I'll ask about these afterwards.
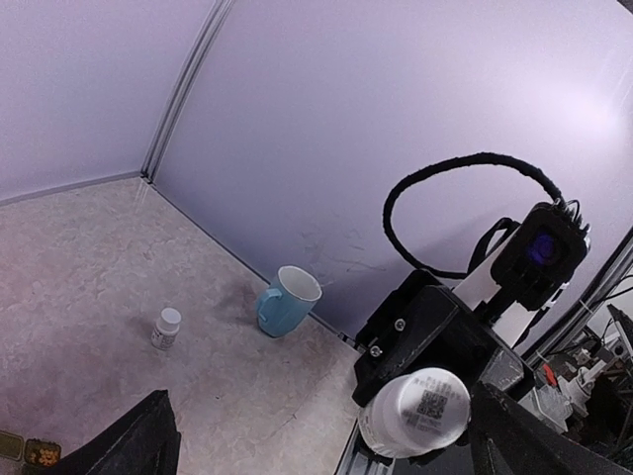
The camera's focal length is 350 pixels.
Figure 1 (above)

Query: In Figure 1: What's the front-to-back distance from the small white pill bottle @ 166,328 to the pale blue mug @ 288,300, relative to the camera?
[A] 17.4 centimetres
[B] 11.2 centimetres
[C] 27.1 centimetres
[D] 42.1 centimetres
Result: [B] 11.2 centimetres
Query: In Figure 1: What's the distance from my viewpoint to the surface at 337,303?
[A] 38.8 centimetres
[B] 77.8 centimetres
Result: [B] 77.8 centimetres
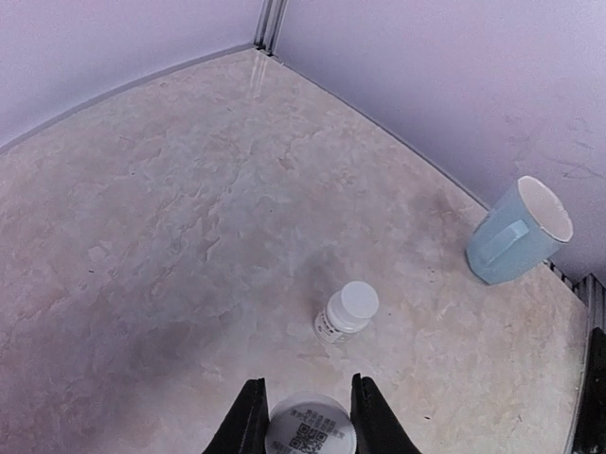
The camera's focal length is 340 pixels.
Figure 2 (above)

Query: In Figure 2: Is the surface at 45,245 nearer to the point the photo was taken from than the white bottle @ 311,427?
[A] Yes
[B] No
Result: [B] No
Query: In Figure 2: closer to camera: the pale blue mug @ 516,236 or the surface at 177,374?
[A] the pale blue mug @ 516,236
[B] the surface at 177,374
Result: [B] the surface at 177,374
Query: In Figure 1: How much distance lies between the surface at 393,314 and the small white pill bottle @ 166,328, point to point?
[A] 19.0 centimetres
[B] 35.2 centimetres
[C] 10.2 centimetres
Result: [B] 35.2 centimetres
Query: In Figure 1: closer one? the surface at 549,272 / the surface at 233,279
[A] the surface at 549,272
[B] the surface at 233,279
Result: [A] the surface at 549,272
